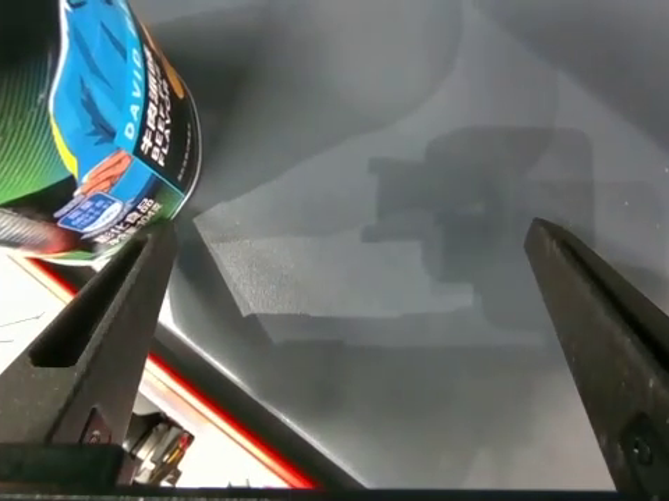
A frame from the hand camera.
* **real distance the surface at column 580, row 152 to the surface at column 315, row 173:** 8 centimeters
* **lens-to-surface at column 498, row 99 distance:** 14 centimeters
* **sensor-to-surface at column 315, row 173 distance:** 14 centimeters
